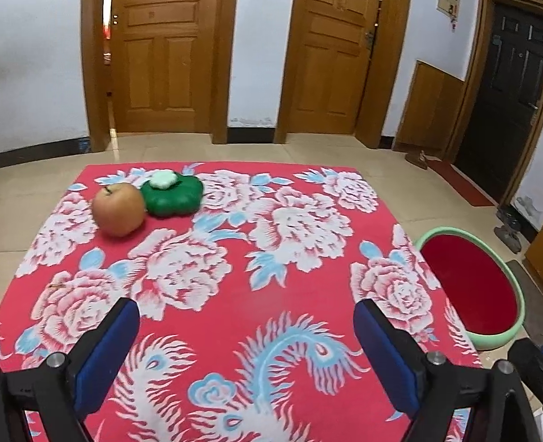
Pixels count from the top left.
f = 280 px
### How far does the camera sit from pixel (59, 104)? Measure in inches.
52.4

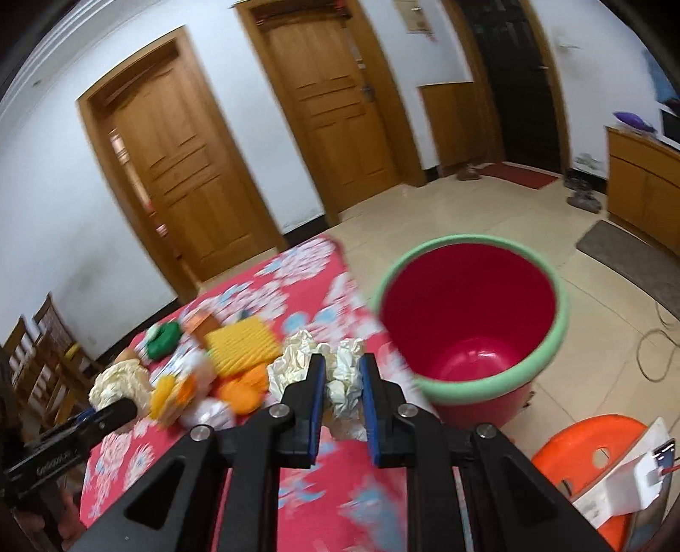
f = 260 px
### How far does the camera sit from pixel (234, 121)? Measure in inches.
57.2

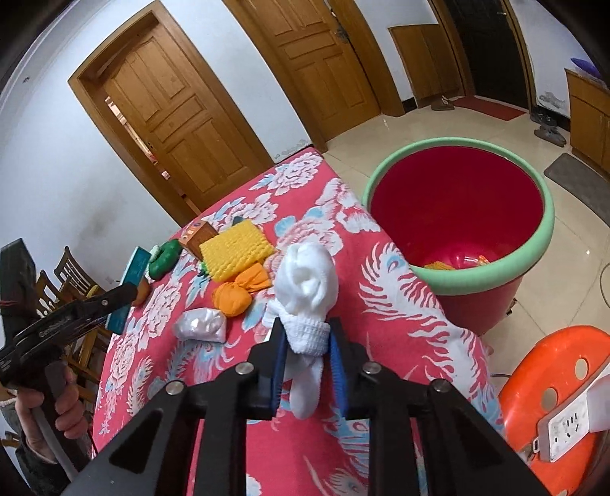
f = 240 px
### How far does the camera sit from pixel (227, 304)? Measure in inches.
8.4

